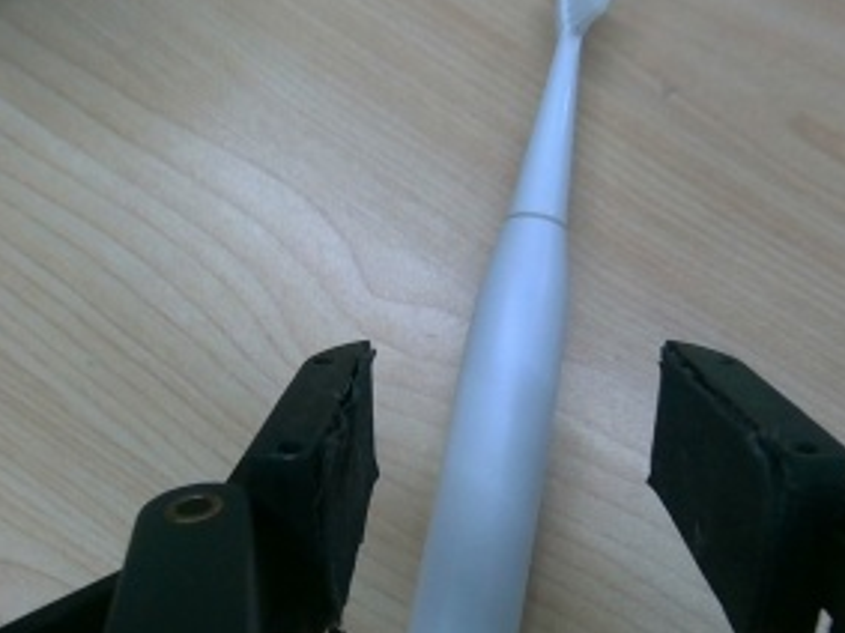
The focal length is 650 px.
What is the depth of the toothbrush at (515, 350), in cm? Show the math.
Real span ≈ 2.2 cm
Edges: (470, 343), (559, 358)
Span in pixels = √((559 - 470)² + (358 - 343)²) = 90 px
Depth = focal length · real span / span in pixels = 650 · 2.2 / 90 = 15.9 cm
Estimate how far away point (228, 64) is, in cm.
19.7
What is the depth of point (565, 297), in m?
0.165
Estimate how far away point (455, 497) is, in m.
0.151
